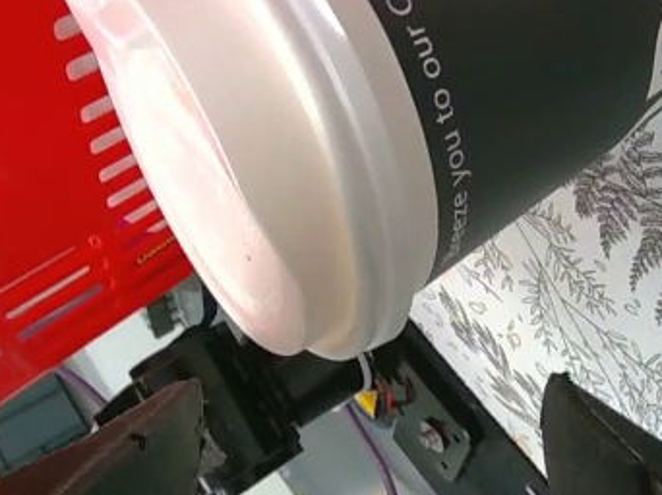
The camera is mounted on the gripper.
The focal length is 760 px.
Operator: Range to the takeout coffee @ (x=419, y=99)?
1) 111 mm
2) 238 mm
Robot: 1
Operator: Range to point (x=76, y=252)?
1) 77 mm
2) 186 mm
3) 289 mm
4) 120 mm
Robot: 3
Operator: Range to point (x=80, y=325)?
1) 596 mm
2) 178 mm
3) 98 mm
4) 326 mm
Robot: 4
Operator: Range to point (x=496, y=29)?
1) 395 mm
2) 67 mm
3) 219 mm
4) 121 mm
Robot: 4
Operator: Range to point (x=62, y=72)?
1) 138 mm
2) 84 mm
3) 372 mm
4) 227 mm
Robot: 4
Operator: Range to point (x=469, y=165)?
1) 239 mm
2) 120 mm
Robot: 2
